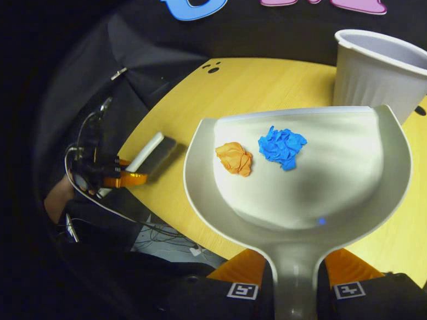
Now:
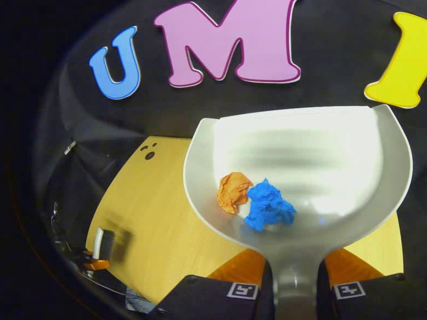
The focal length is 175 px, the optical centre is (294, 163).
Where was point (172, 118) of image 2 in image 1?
[246, 40]
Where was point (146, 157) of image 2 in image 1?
[209, 71]
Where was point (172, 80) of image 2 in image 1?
[265, 0]
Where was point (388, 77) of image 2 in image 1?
out of view
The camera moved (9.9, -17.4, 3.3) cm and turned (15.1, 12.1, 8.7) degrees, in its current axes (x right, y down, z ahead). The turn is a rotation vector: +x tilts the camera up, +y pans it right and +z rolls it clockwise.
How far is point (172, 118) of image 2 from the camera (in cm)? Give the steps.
In image 1: (246, 40)
Lens distortion: too large to triangulate
Estimated depth ≈ 51.4 cm
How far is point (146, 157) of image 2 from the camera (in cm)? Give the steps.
In image 1: (209, 71)
Lens distortion: too large to triangulate
Estimated depth ≈ 58.7 cm
